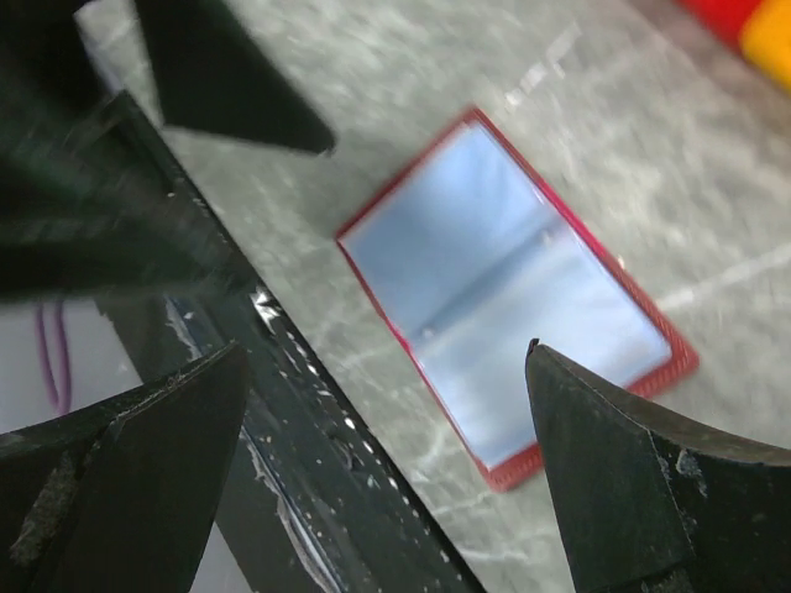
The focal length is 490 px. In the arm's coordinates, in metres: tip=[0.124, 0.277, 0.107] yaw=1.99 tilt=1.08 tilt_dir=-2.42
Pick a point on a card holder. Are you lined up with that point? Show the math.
Card holder: pixel (467, 253)
Going straight down, the gripper lands at: (484, 356)
Gap right in the picture ≈ -0.008 m
Gap up in the picture ≈ 0.050 m
Picture right, in the arm's axes = (cos(yaw), sin(yaw)) = (cos(1.99), sin(1.99)) = (-0.407, 0.913)
Picture up, in the arm's axes = (-sin(yaw), cos(yaw)) = (-0.913, -0.407)
Move = gap right · picture right + gap up · picture up = -0.008 · (-0.407, 0.913) + 0.050 · (-0.913, -0.407) = (-0.042, -0.028) m
New position = tip + move = (0.124, 0.277) + (-0.042, -0.028) = (0.082, 0.249) m
Distance to move = √((-0.042)² + (-0.028)²) = 0.050 m
Lined up (within 0.02 m)? 0.050 ≥ 0.02, so no
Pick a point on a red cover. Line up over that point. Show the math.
Red cover: pixel (512, 472)
Going straight down, the gripper lands at: (484, 356)
Gap right in the picture ≈ 0.010 m
Gap up in the picture ≈ -0.051 m
Picture right, in the arm's axes = (cos(yaw), sin(yaw)) = (cos(1.99), sin(1.99)) = (-0.407, 0.913)
Picture up, in the arm's axes = (-sin(yaw), cos(yaw)) = (-0.913, -0.407)
Move = gap right · picture right + gap up · picture up = 0.010 · (-0.407, 0.913) + (-0.051) · (-0.913, -0.407) = (0.042, 0.030) m
New position = tip + move = (0.124, 0.277) + (0.042, 0.030) = (0.166, 0.307) m
Distance to move = √(0.042² + 0.030²) = 0.052 m
Lined up already (within 0.02 m)? 0.052 ≥ 0.02, so no
